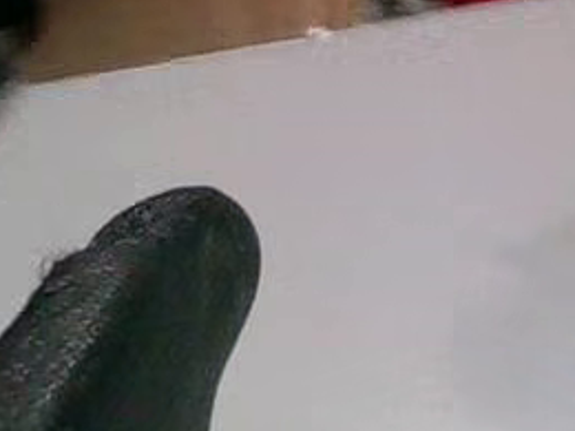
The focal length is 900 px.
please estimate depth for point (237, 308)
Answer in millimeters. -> 98 millimeters
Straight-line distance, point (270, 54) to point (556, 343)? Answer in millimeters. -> 380 millimeters
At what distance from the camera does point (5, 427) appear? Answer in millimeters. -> 66 millimeters
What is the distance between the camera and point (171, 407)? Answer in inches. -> 3.2 inches
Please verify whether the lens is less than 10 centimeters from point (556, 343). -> no
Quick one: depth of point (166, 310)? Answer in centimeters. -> 8.0 centimeters
